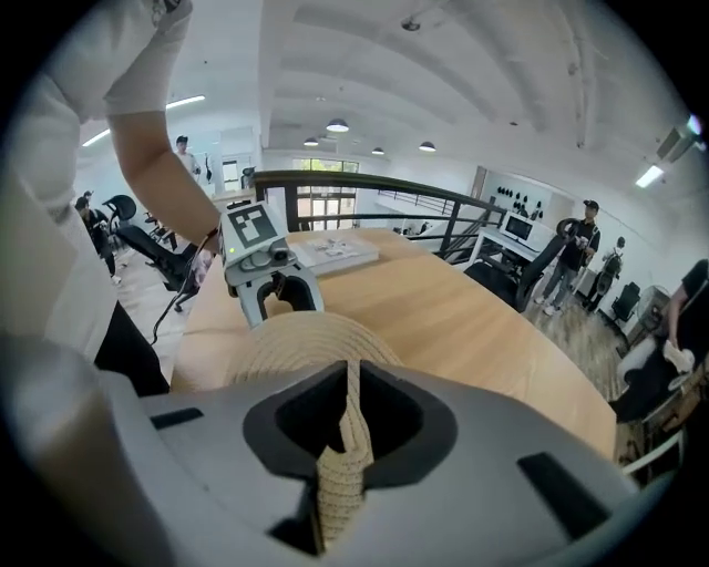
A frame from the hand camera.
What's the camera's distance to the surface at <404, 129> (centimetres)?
521.7 cm

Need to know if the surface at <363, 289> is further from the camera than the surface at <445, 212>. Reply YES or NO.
NO

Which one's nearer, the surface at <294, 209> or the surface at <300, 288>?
the surface at <300, 288>

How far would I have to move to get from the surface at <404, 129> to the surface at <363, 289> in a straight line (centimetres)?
812.2 cm

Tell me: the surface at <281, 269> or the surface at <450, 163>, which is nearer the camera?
the surface at <281, 269>

